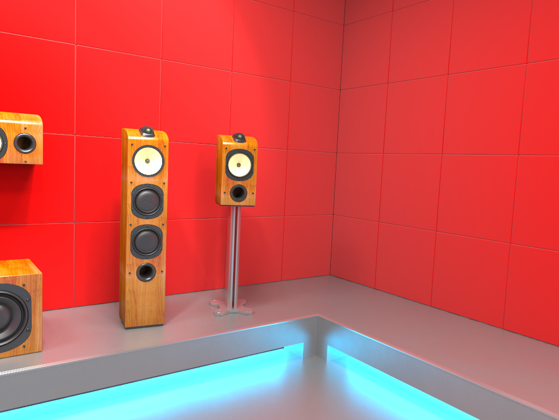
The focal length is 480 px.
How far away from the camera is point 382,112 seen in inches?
138

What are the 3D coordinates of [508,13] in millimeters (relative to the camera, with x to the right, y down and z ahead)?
(1296, -1110, 2739)

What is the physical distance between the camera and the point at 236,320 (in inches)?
108

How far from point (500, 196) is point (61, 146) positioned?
2.51 metres

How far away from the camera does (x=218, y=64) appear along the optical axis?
10.6 ft

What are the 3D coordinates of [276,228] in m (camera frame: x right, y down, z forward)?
(-0.02, 0.14, 3.64)

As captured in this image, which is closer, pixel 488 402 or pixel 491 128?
pixel 488 402

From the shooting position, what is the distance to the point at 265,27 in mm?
3403

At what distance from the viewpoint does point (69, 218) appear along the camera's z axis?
277 centimetres

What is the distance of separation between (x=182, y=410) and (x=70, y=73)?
1888 mm

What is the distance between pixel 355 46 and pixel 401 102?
26.5 inches

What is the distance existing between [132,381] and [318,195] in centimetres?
200

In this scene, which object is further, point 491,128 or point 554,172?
point 491,128

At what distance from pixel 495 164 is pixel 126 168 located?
2.07 metres

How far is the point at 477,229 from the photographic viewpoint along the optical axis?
2.91m

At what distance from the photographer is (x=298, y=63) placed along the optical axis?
3.60 m

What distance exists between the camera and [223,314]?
9.23 ft

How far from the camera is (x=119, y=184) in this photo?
292cm

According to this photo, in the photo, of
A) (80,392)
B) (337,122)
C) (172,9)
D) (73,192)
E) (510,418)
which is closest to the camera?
(510,418)

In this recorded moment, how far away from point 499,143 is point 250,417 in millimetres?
2021

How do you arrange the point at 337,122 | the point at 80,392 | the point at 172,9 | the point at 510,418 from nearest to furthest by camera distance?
the point at 510,418 → the point at 80,392 → the point at 172,9 → the point at 337,122

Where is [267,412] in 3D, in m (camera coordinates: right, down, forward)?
(-0.05, 0.93, 2.23)

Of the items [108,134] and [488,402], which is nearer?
[488,402]
